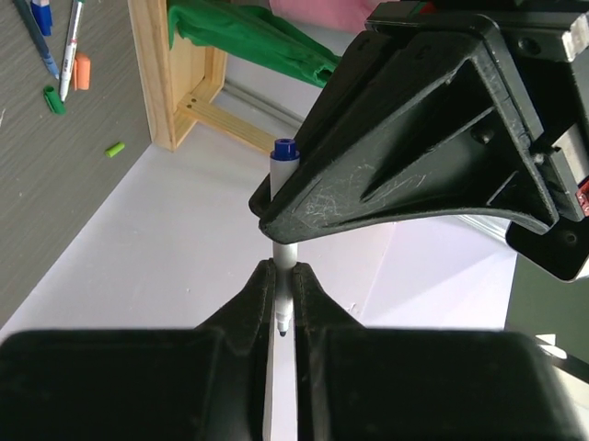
Q: Distance from the jaw tips to the blue cap at [285, 147] along the approach axis, in cm?
A: ~1.3 cm
Q: After a 30 cm push forward along its pointing axis, is the end effector still shy of the white pen at [75, 22]? Return a boolean.
A: True
Q: Looking at the image, is the white pen at [75, 22] situated on the gripper's left or right?
A: Left
